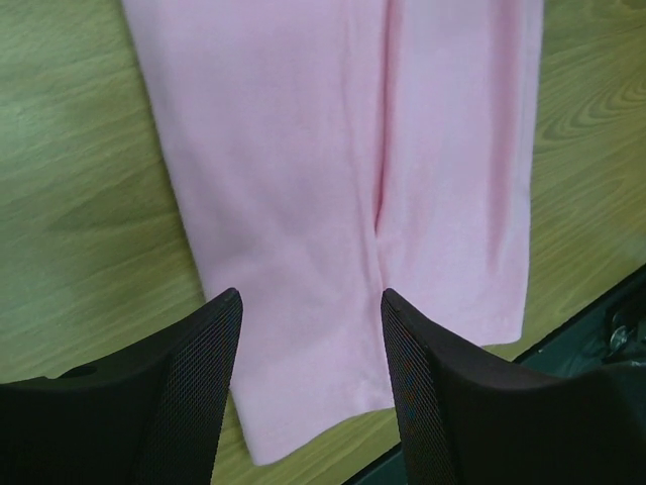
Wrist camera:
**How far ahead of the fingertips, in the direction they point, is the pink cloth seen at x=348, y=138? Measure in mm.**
92

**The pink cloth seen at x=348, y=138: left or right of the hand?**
right

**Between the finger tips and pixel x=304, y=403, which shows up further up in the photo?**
the finger tips

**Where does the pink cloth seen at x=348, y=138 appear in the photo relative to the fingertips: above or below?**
above

